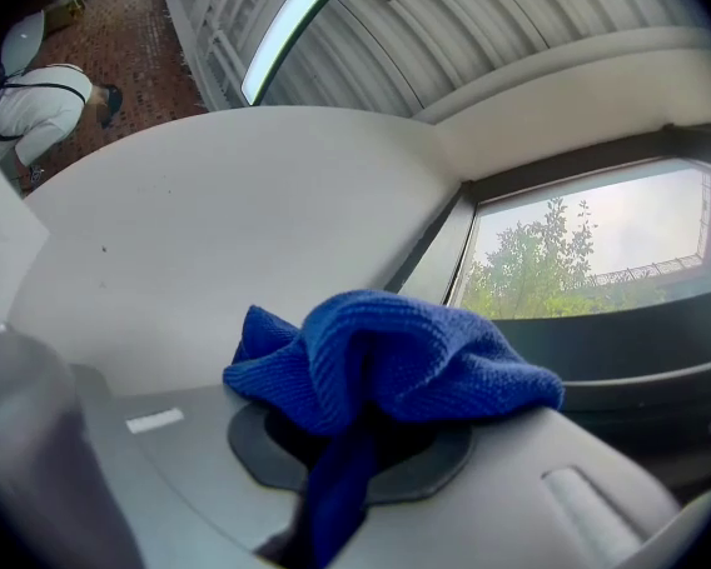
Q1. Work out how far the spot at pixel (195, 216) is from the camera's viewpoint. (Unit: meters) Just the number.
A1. 0.118

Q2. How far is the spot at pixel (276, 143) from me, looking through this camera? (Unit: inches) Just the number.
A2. 6.6

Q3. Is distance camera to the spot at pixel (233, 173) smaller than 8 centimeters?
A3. No.

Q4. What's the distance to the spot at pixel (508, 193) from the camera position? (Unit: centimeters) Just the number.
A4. 55.5

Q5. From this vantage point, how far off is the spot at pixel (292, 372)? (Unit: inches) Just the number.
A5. 2.6

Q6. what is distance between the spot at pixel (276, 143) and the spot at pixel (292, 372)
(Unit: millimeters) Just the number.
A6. 222

